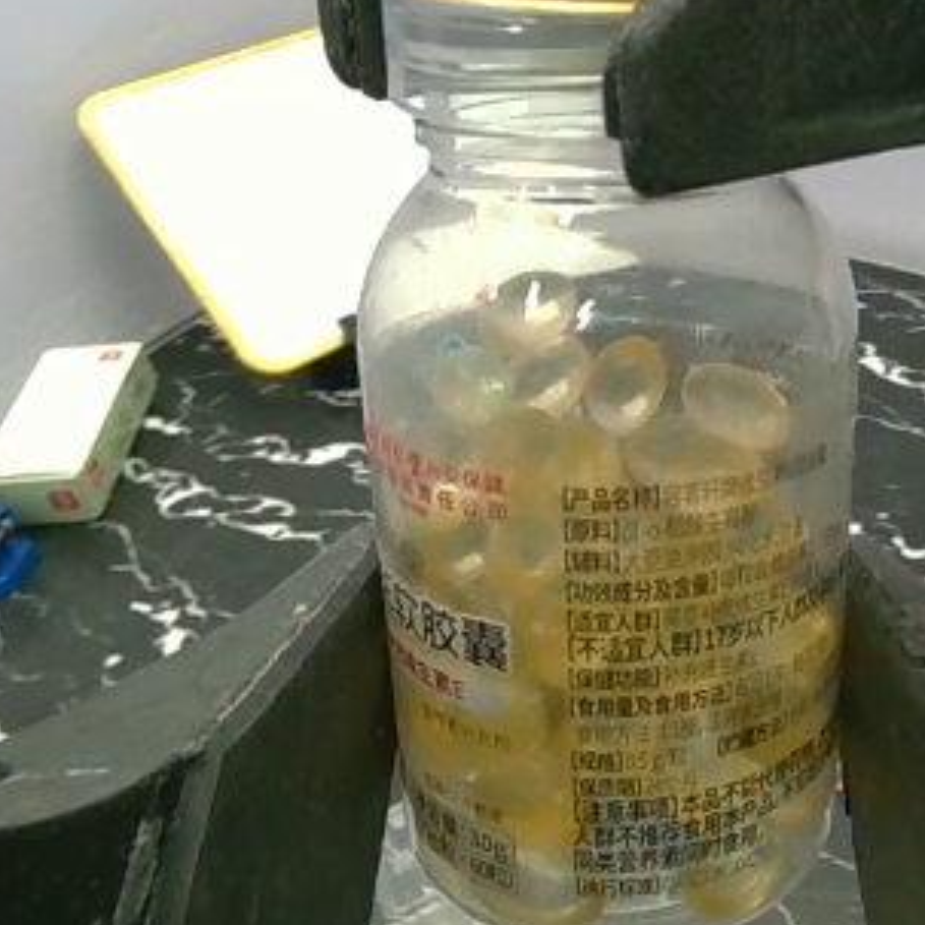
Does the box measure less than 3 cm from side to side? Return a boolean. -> False
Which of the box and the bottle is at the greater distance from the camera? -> box
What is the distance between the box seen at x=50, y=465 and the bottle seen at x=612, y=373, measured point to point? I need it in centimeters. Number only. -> 55.8
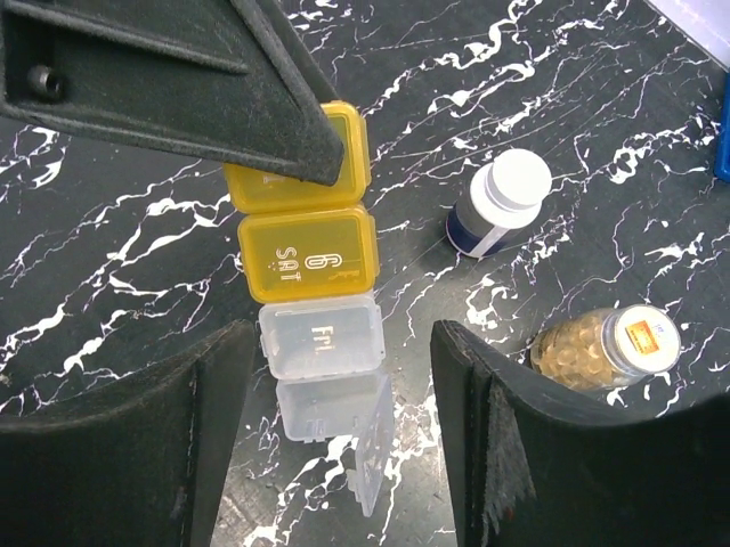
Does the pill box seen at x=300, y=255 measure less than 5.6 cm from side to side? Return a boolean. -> True
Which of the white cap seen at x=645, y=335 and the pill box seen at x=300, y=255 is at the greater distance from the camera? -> white cap
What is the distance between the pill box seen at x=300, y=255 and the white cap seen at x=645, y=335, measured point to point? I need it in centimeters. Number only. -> 21.2
